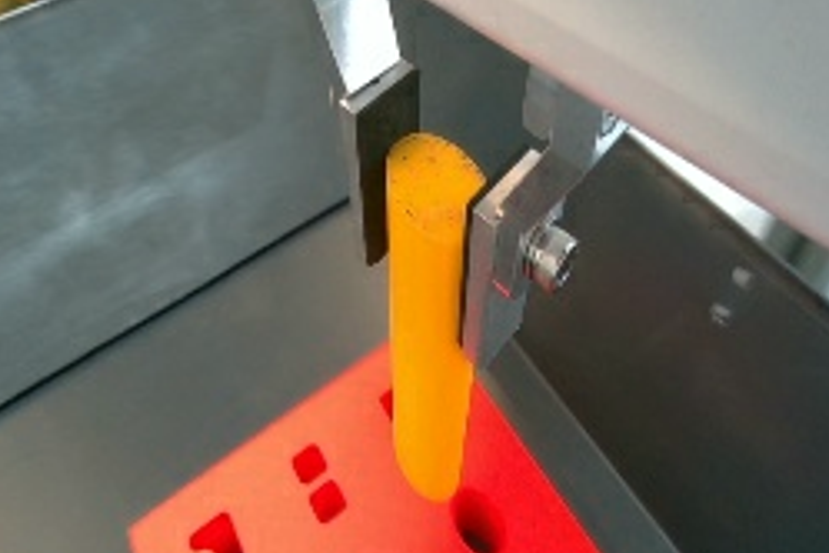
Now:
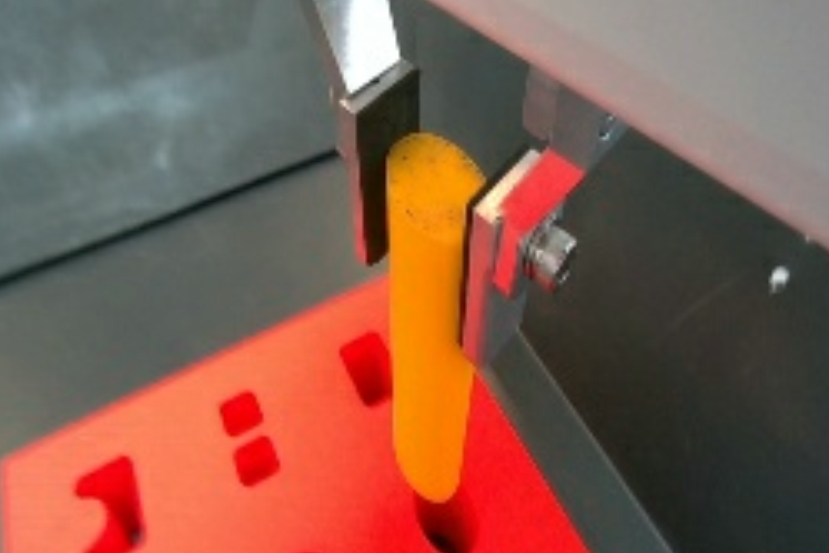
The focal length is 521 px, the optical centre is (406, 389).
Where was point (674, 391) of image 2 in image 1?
[649, 398]
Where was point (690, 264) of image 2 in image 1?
[656, 300]
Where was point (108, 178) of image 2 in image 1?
[155, 259]
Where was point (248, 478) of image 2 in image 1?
[323, 516]
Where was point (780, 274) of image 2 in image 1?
[722, 311]
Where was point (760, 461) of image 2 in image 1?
[716, 450]
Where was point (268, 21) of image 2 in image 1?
[278, 95]
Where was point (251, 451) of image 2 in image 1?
[322, 493]
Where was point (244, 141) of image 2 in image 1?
[267, 206]
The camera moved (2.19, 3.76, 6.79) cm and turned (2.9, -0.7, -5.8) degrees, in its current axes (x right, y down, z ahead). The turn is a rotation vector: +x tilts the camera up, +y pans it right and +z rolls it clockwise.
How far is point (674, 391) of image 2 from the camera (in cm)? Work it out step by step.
Match in image 1: (649, 398)
Lens distortion: small
Corrected for the turn = (649, 398) rotated by (-2.9, 0.7, 5.8) degrees = (654, 450)
Shift in y = 450 − 391 = 59 px
Pixels from centre = 450 − 389 = 61 px
Depth = (focal length × move down − pixels from centre × move ahead) ÷ shift = (521 × 3.76 − 61 × 6.79) ÷ 59 = (1958.96 − 414.19) ÷ 59 = 1544.77 ÷ 59 = 26.2 cm
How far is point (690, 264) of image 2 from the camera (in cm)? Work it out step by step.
Match in image 1: (656, 300)
Lens distortion: small, but non-square pixels can throw off triangulation
Depth by eye ≈ 25.6 cm
